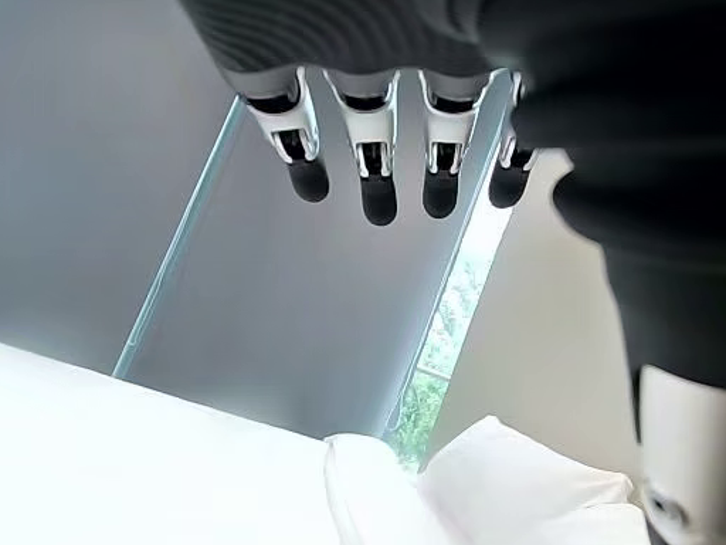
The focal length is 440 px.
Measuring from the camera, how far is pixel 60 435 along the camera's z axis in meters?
0.77

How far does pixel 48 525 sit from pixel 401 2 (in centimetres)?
70.9

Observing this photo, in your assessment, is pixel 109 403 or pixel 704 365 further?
pixel 109 403

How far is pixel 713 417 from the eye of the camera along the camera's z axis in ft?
0.20

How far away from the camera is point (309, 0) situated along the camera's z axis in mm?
69

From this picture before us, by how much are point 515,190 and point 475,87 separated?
0.08 metres

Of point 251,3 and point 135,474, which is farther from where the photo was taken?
point 135,474

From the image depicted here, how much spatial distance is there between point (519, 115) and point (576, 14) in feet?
0.05

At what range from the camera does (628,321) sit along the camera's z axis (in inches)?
2.61

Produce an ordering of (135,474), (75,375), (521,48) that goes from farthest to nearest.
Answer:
(75,375) > (135,474) > (521,48)

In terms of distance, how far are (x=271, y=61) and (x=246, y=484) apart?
871mm

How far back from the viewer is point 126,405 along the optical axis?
0.97 metres

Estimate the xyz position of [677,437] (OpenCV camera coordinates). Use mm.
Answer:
(51, 27, 68)

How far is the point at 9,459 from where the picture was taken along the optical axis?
65.4 centimetres

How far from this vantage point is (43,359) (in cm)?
104.6

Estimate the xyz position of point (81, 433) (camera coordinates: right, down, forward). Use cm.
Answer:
(-47.6, 27.5, 79.6)

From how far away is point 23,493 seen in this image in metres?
0.60

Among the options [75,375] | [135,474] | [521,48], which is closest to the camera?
[521,48]

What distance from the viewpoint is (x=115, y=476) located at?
711 mm

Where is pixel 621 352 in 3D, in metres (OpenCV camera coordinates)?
(0.611, 0.189, 0.993)

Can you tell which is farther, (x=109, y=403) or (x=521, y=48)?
(x=109, y=403)

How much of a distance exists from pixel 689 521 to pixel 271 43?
0.11 meters
